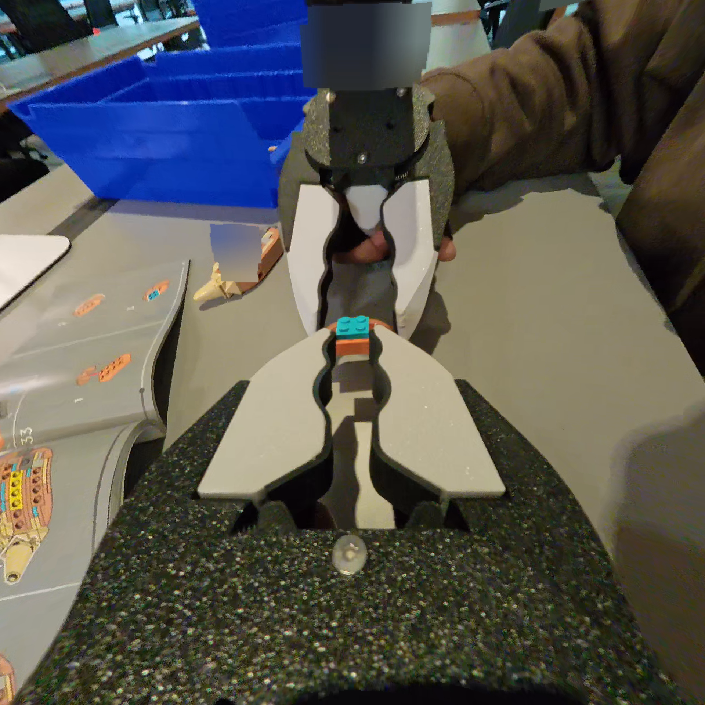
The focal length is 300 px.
Which is the far one, the spot at (242, 76) or the spot at (122, 381)?
The spot at (242, 76)

Which is the far one, the spot at (322, 239) or the spot at (586, 185)?
The spot at (586, 185)

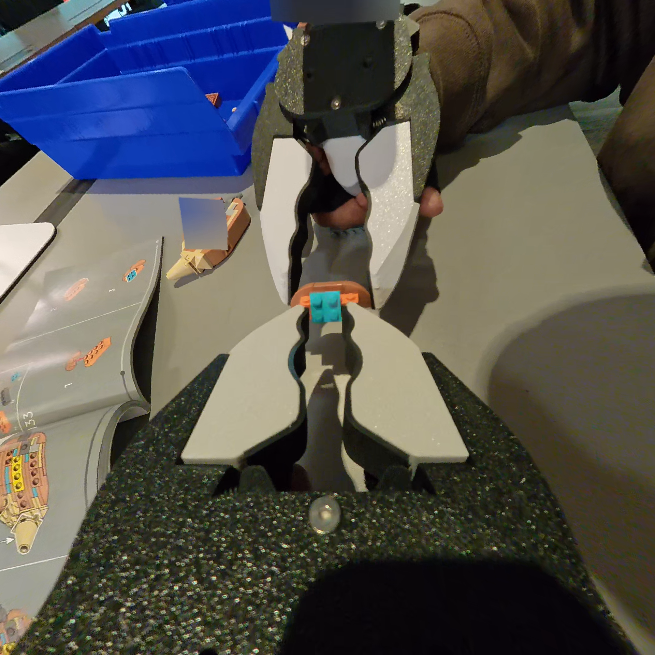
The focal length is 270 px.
Which is the far one, the spot at (50, 308) or the spot at (481, 75)?
The spot at (50, 308)

Which is the far one, the spot at (238, 564) or the spot at (313, 269)?
The spot at (313, 269)

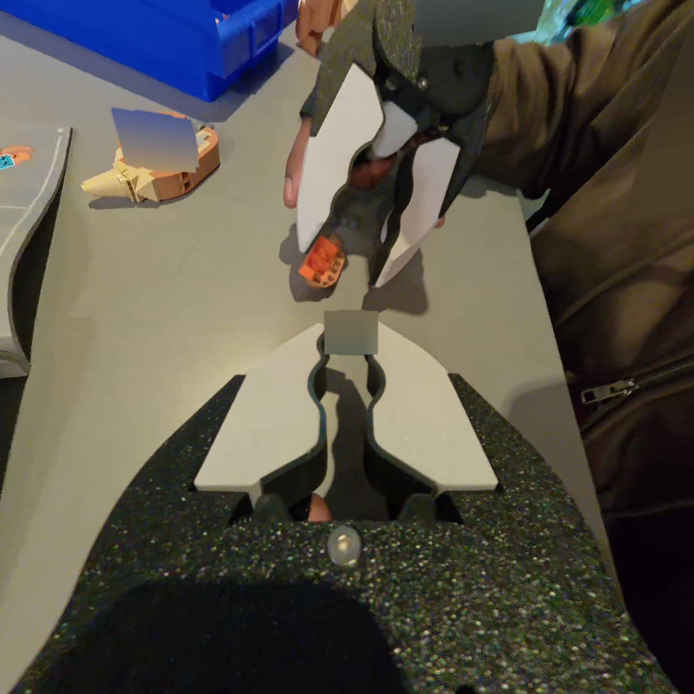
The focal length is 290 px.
Which is the far one, the spot at (320, 44) or the spot at (396, 277)?
The spot at (320, 44)

Which is the far one, the spot at (629, 358) or the spot at (34, 292)?
The spot at (629, 358)

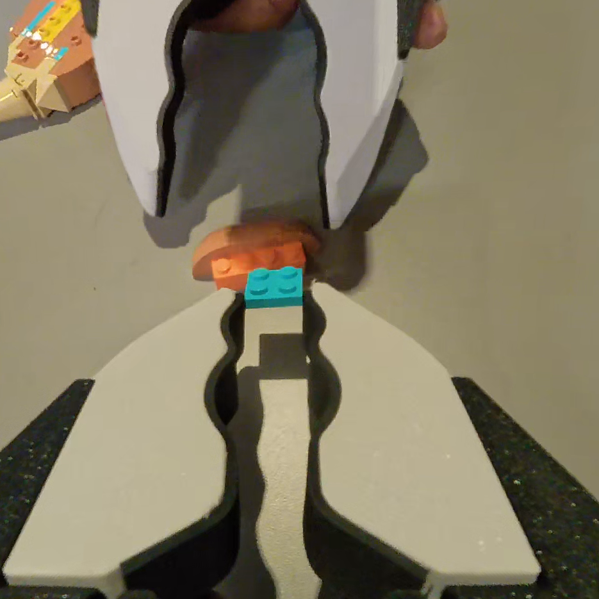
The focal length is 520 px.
Which is the far one, the spot at (347, 235) or the spot at (583, 507)?
The spot at (347, 235)

Which is the far one, the spot at (586, 456) or the spot at (436, 147)?
The spot at (436, 147)

